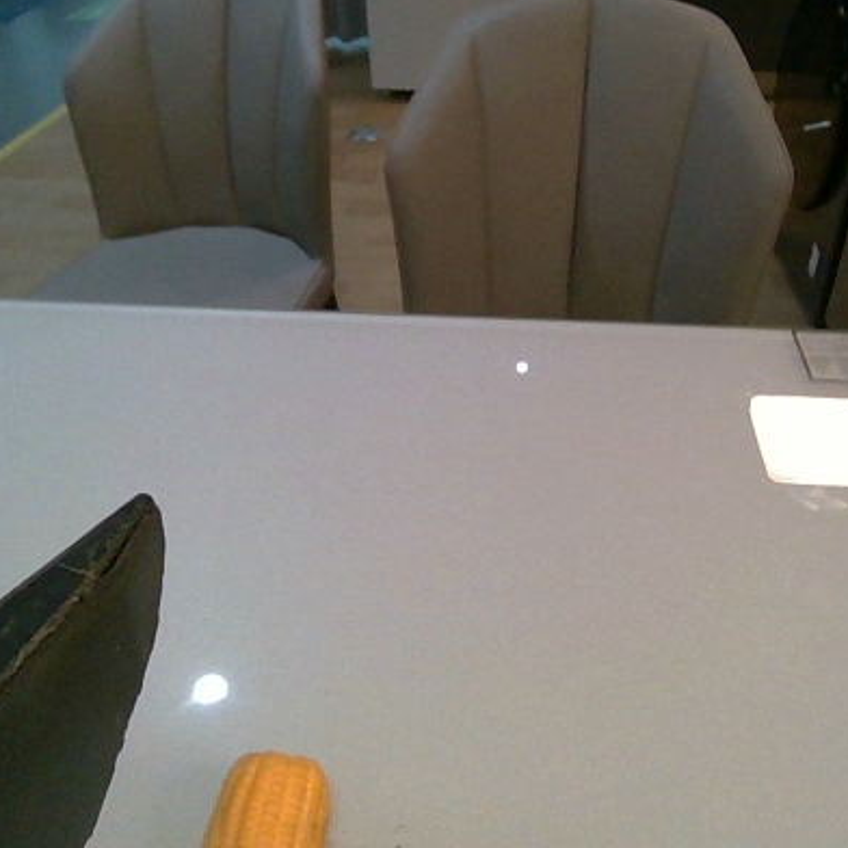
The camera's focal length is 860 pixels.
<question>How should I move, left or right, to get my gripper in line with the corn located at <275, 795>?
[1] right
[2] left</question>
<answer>2</answer>
